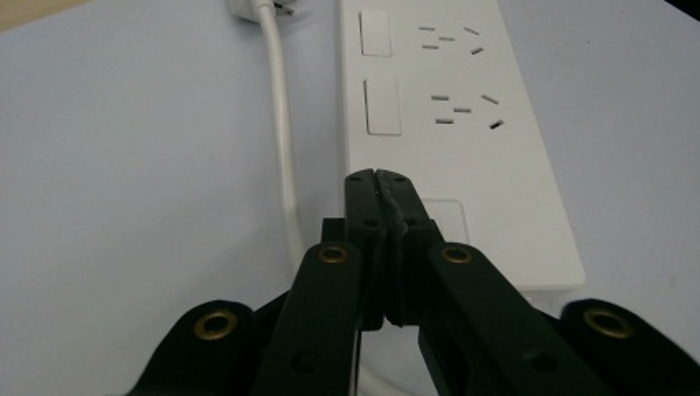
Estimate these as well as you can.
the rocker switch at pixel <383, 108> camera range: 0.148 meters
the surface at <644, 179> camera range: 0.179 meters
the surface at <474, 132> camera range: 0.148 meters
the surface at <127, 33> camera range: 0.187 meters
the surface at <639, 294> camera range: 0.151 meters
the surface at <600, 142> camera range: 0.186 meters
